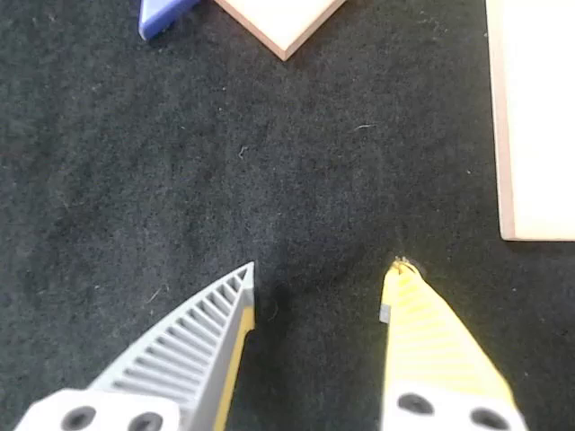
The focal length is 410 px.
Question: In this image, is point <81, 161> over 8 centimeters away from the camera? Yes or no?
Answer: yes

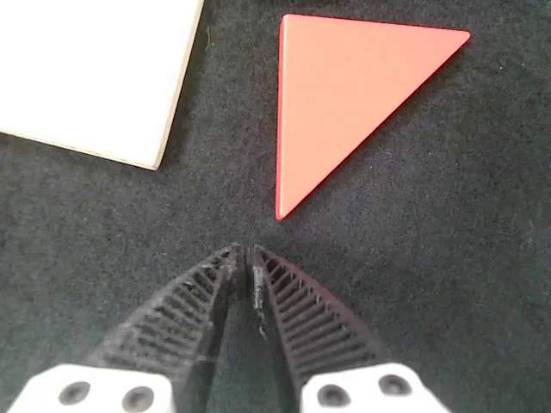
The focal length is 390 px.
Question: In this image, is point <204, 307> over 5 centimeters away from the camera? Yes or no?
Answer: yes

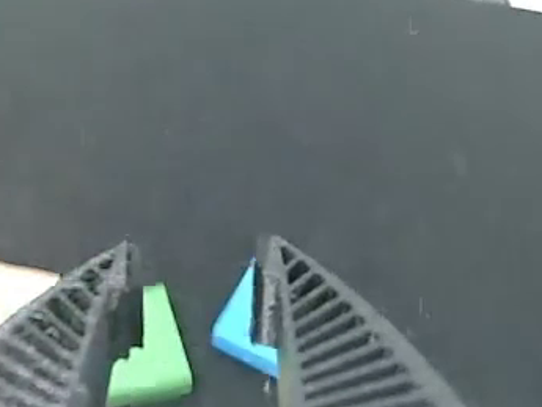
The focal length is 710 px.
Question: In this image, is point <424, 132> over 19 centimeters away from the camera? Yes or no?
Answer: yes

